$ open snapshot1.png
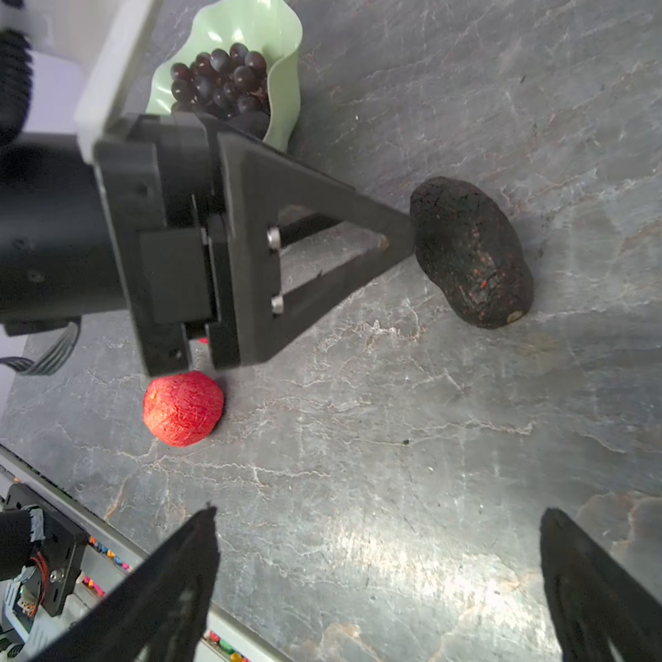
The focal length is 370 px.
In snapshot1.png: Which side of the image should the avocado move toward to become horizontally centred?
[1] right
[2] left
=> 2
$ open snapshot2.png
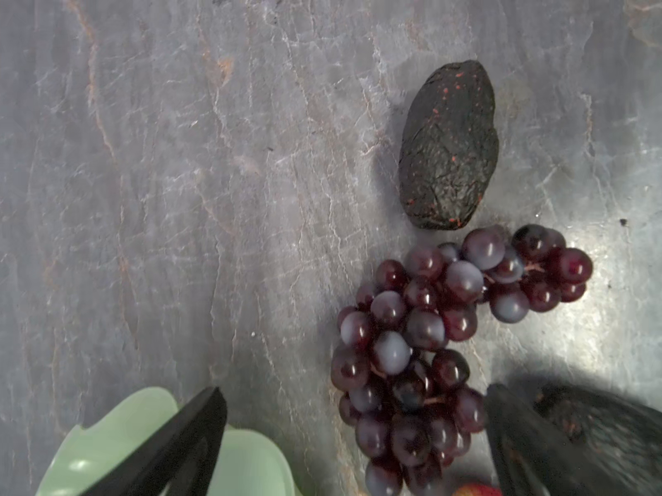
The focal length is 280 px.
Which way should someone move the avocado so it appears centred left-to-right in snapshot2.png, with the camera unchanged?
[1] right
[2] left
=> 2
